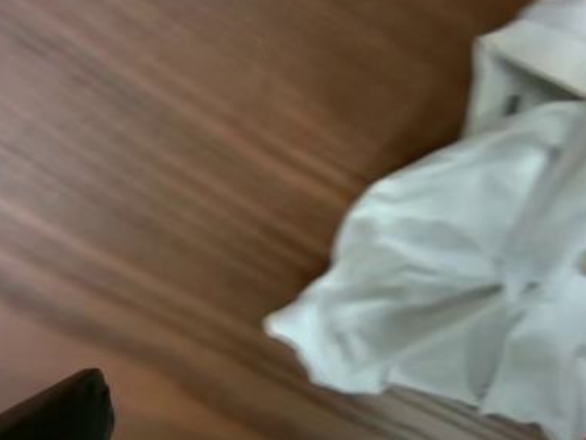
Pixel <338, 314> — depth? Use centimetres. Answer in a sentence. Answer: Seen from the camera, pixel <338, 314> lies at a depth of 18.6 centimetres.
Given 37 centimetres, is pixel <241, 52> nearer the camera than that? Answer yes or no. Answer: yes
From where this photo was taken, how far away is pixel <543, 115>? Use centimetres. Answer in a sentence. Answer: The depth at pixel <543, 115> is 15.6 centimetres.
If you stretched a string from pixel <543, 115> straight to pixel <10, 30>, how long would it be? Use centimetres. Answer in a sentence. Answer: Pixel <543, 115> and pixel <10, 30> sit about 16.7 centimetres from each other.
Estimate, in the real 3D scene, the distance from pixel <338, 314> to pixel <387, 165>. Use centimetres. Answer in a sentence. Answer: The 3D distance between pixel <338, 314> and pixel <387, 165> comes to 5.8 centimetres.
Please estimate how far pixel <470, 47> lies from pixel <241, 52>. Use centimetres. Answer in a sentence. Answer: Pixel <470, 47> and pixel <241, 52> sit about 7.7 centimetres from each other.
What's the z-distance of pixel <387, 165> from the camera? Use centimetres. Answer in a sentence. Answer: Pixel <387, 165> appears at a camera distance of 18.2 centimetres.
